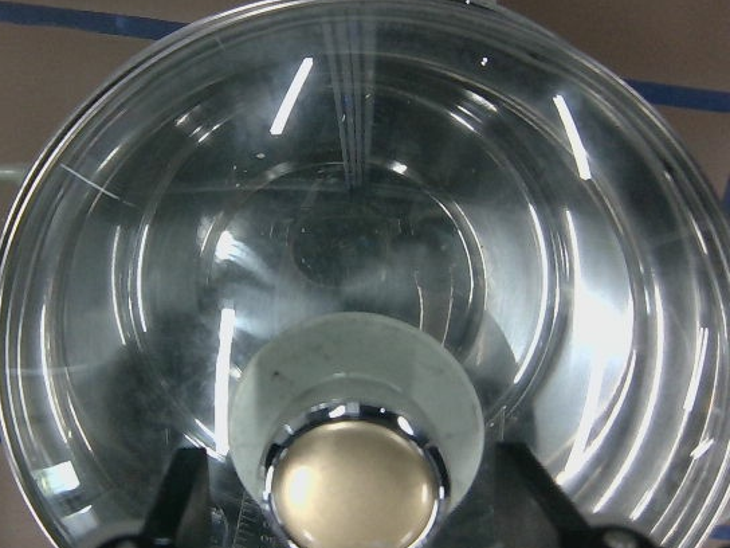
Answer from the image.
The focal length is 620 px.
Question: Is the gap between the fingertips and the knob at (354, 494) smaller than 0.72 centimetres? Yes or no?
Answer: No.

